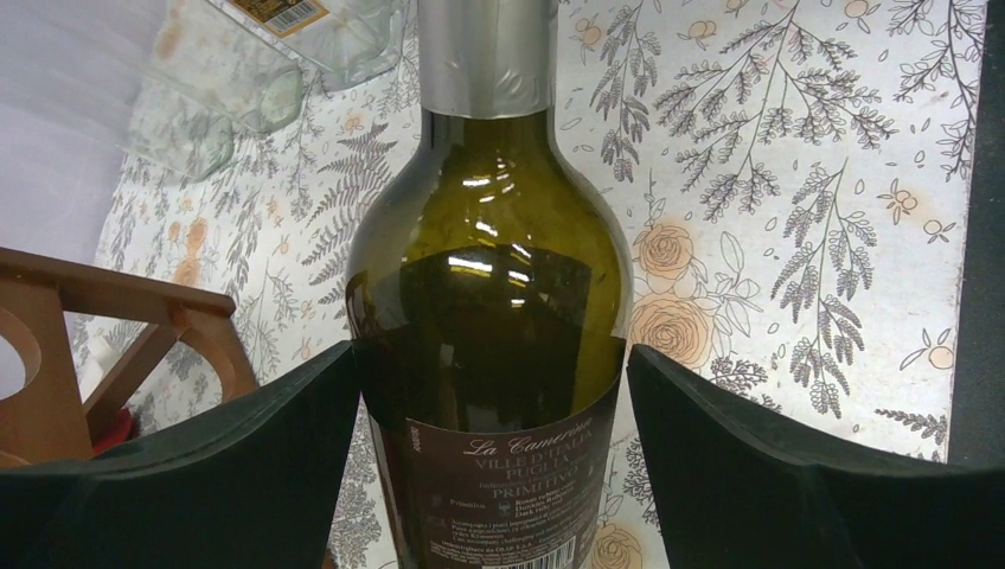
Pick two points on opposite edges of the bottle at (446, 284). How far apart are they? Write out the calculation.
Physical size ≈ 6.9 cm
Endpoints: (346, 284), (631, 284)
Size in the image = 631 - 346 = 285 px
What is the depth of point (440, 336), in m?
0.107
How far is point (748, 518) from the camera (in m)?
0.079
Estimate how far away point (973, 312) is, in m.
0.193
